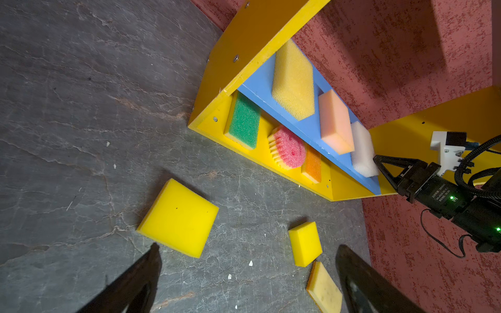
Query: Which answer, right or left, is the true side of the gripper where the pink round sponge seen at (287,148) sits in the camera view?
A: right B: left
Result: A: right
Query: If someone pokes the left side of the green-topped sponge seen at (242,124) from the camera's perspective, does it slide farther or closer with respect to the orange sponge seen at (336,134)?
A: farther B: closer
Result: B: closer
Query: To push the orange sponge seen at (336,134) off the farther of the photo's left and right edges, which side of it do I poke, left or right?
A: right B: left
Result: A: right
